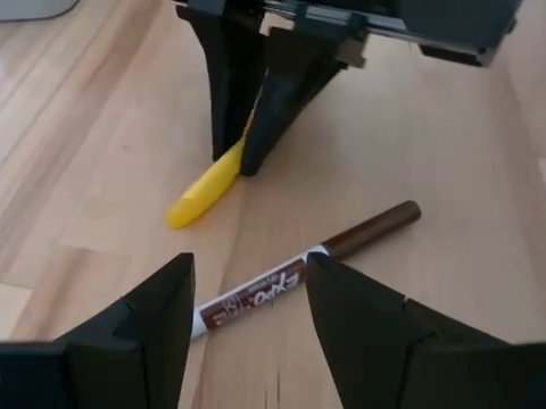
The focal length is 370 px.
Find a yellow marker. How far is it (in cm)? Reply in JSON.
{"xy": [203, 194], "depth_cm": 18.7}
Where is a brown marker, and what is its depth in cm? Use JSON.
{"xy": [281, 280], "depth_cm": 15.7}
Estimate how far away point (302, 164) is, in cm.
19.9
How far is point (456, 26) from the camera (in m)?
0.126
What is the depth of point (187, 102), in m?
0.245
